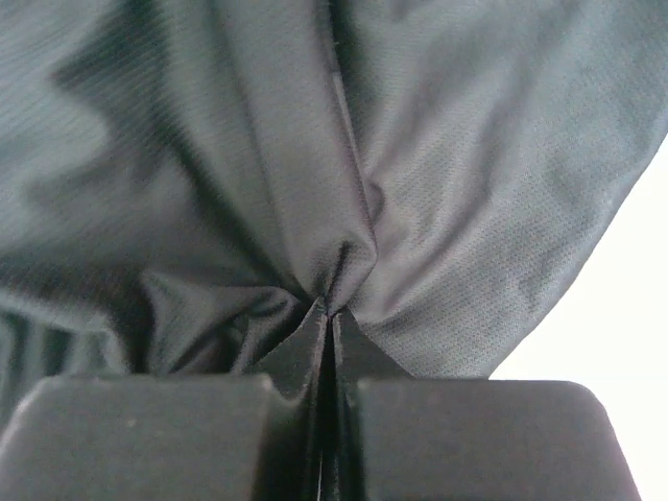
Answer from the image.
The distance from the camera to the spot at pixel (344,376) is 8.0 cm.
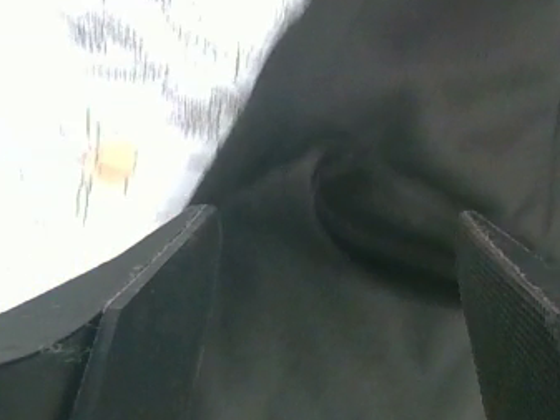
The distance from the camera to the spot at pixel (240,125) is 17.8 cm.
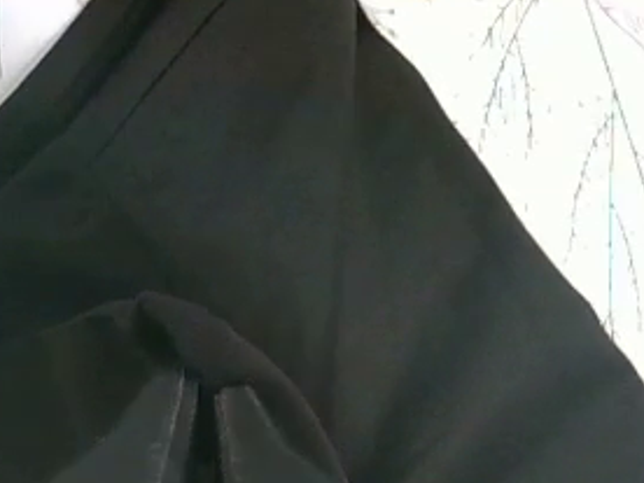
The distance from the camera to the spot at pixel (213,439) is 10.9 cm.
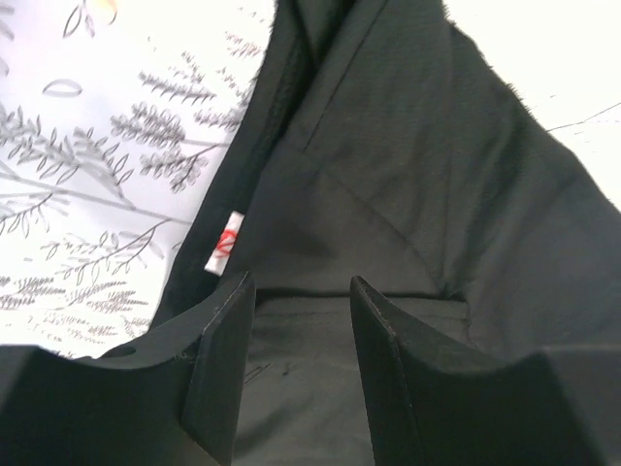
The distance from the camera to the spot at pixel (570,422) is 3.1 cm.
